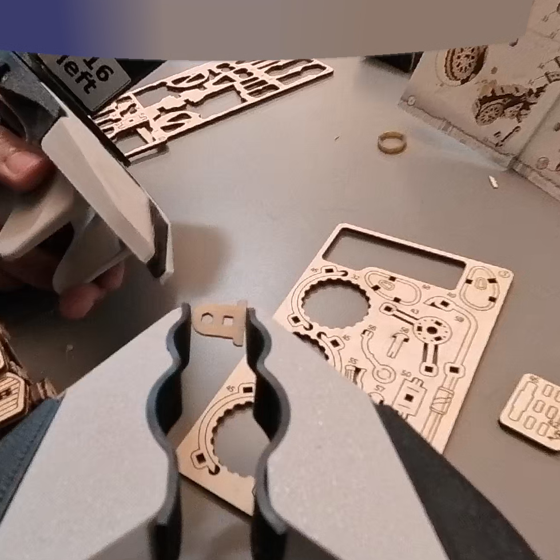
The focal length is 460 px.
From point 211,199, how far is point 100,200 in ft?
0.493

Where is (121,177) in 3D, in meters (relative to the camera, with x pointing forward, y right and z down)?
(0.164, -0.057, -0.035)

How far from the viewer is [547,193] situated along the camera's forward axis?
0.289 metres

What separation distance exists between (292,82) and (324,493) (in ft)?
1.271

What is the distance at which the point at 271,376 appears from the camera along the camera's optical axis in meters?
0.100

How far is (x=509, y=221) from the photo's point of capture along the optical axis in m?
0.274

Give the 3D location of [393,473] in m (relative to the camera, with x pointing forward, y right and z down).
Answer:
(0.077, 0.019, 0.033)

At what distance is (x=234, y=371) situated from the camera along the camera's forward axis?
204 mm

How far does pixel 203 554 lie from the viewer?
0.495 feet

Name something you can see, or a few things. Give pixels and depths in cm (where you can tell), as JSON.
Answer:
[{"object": "small ring", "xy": [392, 143]}, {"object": "punched-out plywood sheet", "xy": [402, 337], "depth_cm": 21.7}, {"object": "grey table", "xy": [266, 182], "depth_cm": 31.1}]

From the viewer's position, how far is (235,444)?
0.595 ft

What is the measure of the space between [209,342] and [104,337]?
5.5 centimetres

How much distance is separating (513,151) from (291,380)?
25.7cm

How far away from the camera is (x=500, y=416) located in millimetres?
187

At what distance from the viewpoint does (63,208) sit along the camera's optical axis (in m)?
0.166
